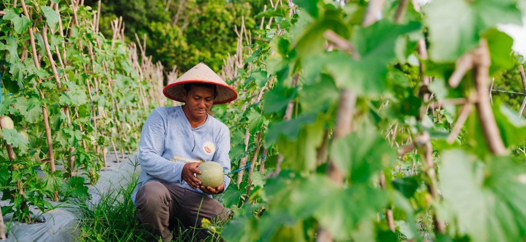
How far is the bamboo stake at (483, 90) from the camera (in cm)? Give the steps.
Endpoints: (480, 40), (500, 155)
Physical size ~ 22.1 cm
Size in pixels = sqrt((500 - 480)**2 + (155 - 40)**2) = 117 px
Focal length ~ 380 px
Distance from the camera = focal length * physical size / size in pixels = 380 * 22.1 / 117 = 71.8 cm
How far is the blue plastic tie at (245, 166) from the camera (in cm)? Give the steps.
Endpoints: (228, 174), (266, 155)
Physical size ~ 27.5 cm
Size in pixels = sqrt((266 - 228)**2 + (174 - 155)**2) = 42 px
Distance from the camera = focal length * physical size / size in pixels = 380 * 27.5 / 42 = 248.8 cm
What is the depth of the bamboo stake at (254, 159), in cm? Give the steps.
Endpoints: (260, 131), (246, 193)
Physical size ~ 37.6 cm
Size in pixels = sqrt((260 - 246)**2 + (193 - 131)**2) = 64 px
Distance from the camera = focal length * physical size / size in pixels = 380 * 37.6 / 64 = 223.2 cm
